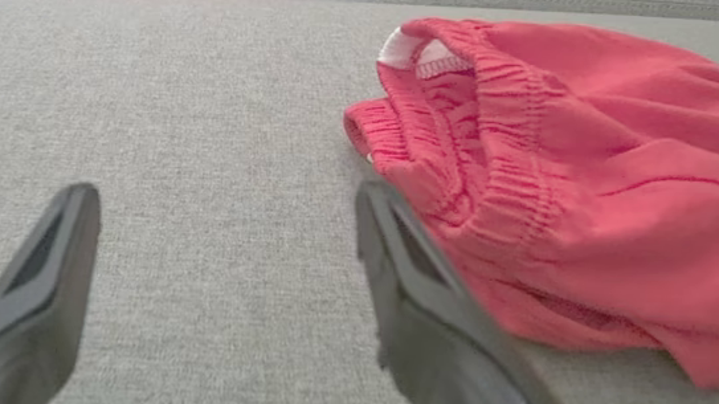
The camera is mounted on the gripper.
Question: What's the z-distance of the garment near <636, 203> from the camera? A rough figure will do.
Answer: around 19 centimeters

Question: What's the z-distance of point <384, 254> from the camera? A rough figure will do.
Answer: around 10 centimeters

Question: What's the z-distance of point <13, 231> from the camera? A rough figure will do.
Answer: around 20 centimeters

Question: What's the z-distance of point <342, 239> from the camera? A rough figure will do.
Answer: around 23 centimeters

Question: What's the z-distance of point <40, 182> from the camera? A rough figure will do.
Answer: around 22 centimeters

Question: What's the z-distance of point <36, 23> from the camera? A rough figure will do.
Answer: around 35 centimeters

